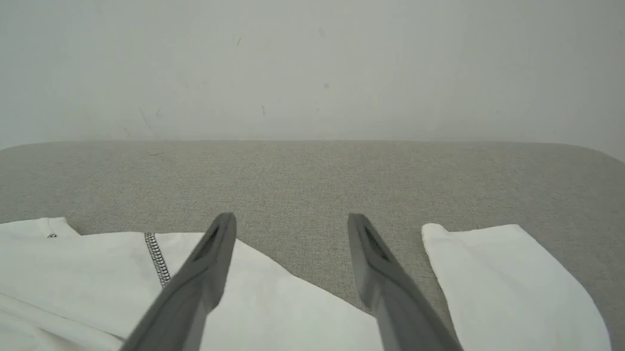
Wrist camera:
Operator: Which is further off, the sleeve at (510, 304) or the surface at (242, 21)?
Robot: The surface at (242, 21).
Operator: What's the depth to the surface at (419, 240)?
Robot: About 28.5 centimeters.
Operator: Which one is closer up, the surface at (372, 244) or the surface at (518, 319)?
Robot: The surface at (372, 244).
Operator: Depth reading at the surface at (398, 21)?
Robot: About 49.8 centimeters.
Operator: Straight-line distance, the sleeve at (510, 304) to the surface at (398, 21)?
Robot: About 44.3 centimeters.
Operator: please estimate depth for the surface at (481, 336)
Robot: About 20.9 centimeters.
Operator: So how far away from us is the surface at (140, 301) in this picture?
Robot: About 21.2 centimeters.
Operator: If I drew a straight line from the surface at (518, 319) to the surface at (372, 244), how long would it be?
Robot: About 19.8 centimeters.
